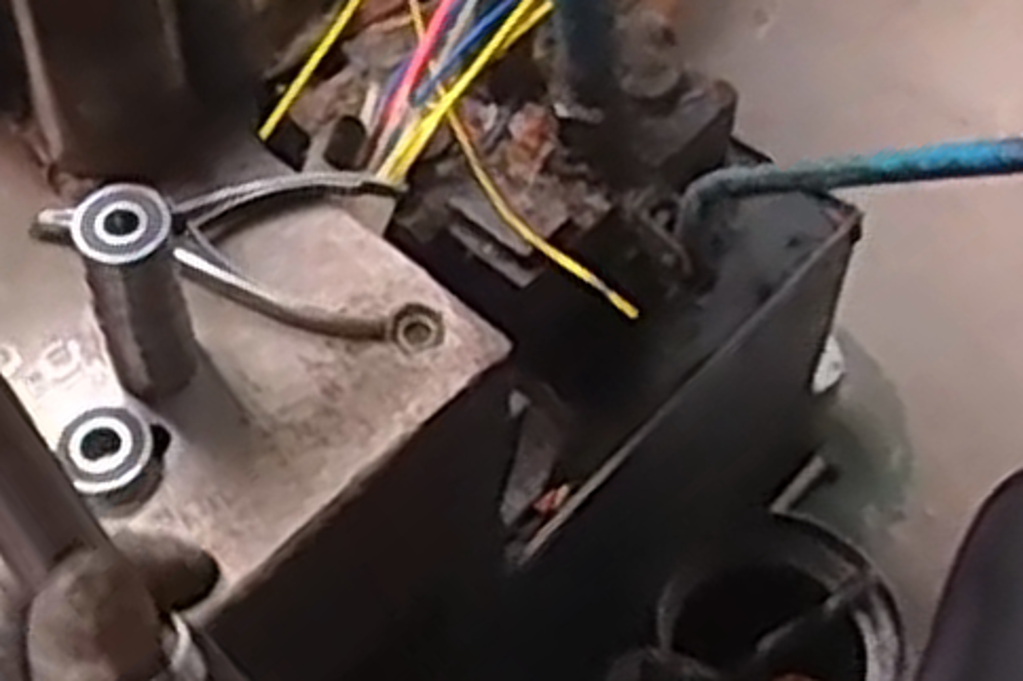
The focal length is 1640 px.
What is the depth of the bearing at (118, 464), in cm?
55.9
